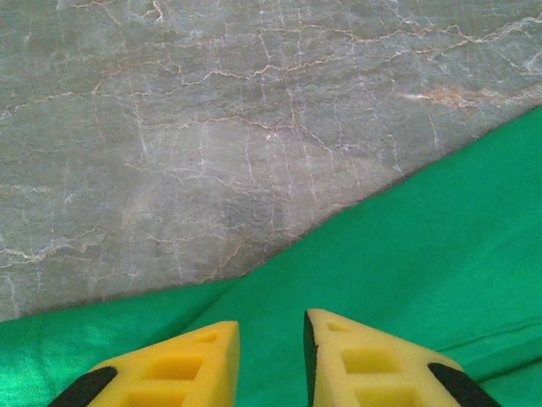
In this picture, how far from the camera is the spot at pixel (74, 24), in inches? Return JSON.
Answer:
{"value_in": 6.3}
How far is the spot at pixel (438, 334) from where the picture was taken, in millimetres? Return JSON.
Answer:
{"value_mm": 153}
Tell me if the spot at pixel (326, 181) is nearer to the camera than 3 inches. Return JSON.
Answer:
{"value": false}
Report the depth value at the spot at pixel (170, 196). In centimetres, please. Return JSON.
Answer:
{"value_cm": 16.0}
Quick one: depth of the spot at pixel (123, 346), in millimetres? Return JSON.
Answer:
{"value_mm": 144}
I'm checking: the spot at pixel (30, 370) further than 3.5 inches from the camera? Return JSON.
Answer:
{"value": true}
